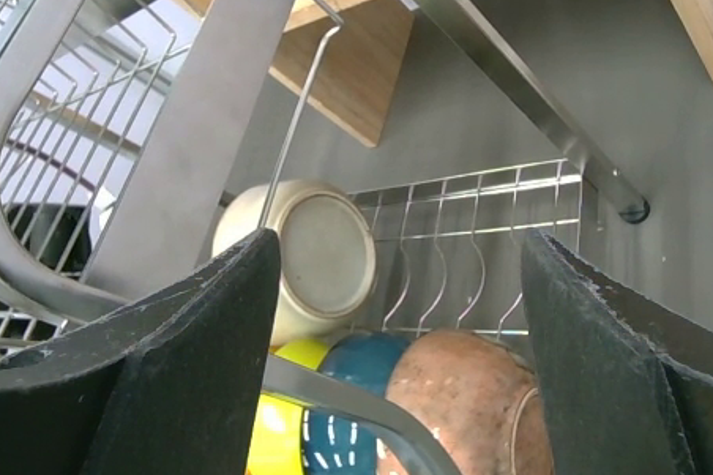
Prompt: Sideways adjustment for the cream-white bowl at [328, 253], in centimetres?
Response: Left 6.7 centimetres.

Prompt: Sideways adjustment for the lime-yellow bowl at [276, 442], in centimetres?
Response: Left 9.0 centimetres.

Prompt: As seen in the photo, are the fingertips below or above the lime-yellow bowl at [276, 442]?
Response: Above.

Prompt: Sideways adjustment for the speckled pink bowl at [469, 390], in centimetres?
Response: Right 3.3 centimetres.

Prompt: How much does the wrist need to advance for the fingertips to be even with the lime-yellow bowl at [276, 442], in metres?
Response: 0.039 metres.

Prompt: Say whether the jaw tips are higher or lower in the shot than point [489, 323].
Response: Higher.

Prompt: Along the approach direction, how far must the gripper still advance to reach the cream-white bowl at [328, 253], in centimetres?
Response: 18.8 centimetres.

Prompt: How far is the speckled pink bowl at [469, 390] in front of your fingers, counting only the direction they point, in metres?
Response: 0.034 metres.

